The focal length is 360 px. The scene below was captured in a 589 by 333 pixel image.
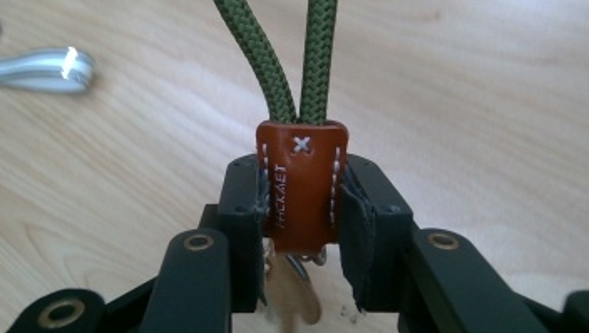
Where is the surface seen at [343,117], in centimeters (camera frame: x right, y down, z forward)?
(2.7, -2.7, 20.2)

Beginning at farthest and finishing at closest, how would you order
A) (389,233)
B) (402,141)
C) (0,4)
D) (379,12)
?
(0,4), (379,12), (402,141), (389,233)

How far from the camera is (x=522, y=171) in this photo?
188 mm

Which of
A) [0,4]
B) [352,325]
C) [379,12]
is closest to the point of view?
[352,325]

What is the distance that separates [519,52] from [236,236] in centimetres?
20.6

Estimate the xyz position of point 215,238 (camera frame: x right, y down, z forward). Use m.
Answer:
(-0.016, 0.014, 0.071)

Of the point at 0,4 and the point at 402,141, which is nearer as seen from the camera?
the point at 402,141

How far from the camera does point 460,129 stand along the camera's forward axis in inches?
7.74

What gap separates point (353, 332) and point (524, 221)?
97 millimetres

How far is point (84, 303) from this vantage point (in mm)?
58

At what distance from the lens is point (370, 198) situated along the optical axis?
3.18 inches

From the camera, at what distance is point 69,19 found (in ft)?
0.77

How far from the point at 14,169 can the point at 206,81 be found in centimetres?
12.6

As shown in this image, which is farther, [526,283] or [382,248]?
[526,283]

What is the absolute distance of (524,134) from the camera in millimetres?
194

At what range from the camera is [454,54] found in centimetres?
21.0

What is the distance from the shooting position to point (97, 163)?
201 millimetres

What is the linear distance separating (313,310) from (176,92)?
0.14 metres

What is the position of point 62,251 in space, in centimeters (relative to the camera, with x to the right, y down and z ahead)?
(-12.5, 4.6, 18.7)

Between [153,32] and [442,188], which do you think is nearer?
[442,188]

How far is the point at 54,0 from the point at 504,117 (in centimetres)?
29.4

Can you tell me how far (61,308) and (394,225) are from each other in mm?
63

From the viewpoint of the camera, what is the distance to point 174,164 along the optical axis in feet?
0.65
